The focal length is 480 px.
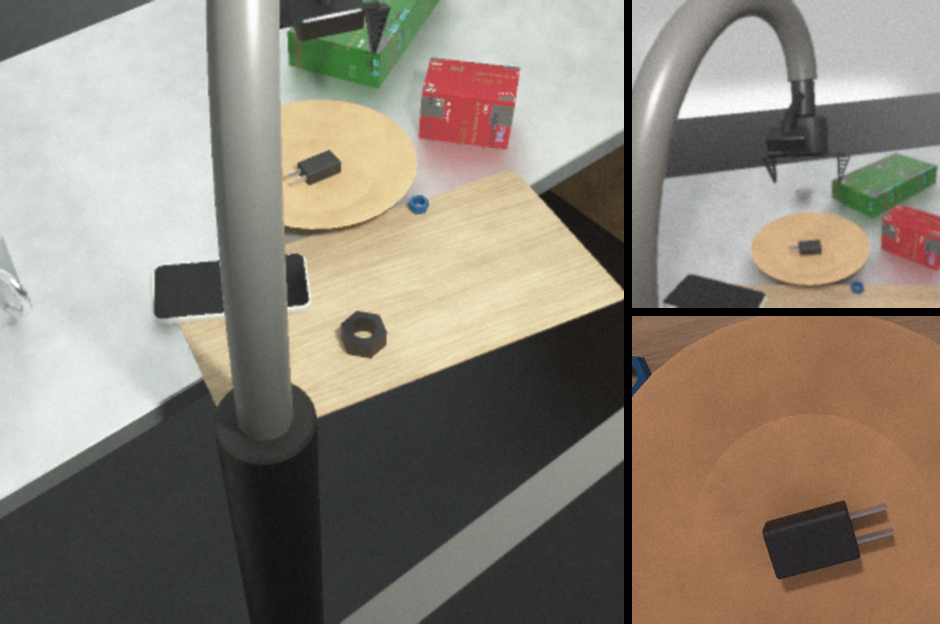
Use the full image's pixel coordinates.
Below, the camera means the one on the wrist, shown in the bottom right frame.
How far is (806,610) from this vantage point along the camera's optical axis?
0.252 metres

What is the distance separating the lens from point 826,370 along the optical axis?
0.221 meters

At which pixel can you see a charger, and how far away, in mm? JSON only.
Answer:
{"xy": [816, 538], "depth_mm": 225}

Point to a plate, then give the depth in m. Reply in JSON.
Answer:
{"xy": [792, 452], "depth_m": 0.237}

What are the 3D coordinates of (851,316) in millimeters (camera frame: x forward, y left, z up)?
(205, -29, 66)

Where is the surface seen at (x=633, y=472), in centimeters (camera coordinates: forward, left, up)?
(23.3, 7.2, -0.1)

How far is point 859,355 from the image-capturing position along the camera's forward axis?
214 mm

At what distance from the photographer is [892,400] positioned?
0.730ft

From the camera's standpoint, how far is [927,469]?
23.1 centimetres

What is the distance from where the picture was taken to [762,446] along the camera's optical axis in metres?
0.238

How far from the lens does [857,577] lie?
246mm

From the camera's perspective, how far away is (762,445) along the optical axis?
238 millimetres
